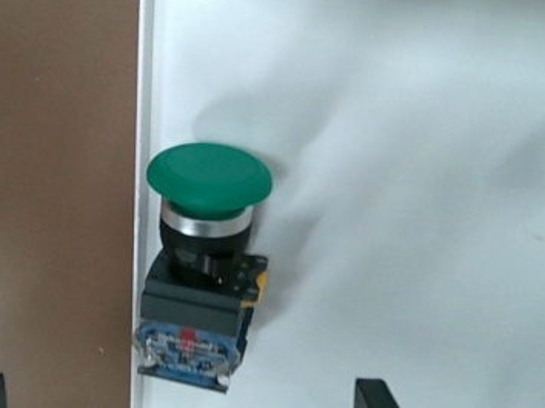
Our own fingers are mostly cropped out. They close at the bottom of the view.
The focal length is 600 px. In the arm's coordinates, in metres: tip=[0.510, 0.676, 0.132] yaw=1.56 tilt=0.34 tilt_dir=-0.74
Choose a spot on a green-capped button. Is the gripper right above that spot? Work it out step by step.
Green-capped button: at (211, 180)
Going straight down, the gripper lands at: (204, 344)
Offset right in the picture ≈ 0.000 m
Offset up in the picture ≈ 0.050 m
Picture right, in the arm's axes = (cos(yaw), sin(yaw)) = (cos(1.56), sin(1.56)) = (0.011, 1.000)
Picture up, in the arm's axes = (-sin(yaw), cos(yaw)) = (-1.000, 0.011)
Move = offset right × picture right + offset up × picture up = 0.000 × (0.011, 1.000) + 0.050 × (-1.000, 0.011) = (-0.050, 0.001) m
Target = tip + move = (0.510, 0.676) + (-0.050, 0.001) = (0.460, 0.677) m
Distance to move = √((-0.050)² + 0.001²) = 0.050 m
Lined up (within 0.02 m)? 0.050 ≥ 0.02, so no
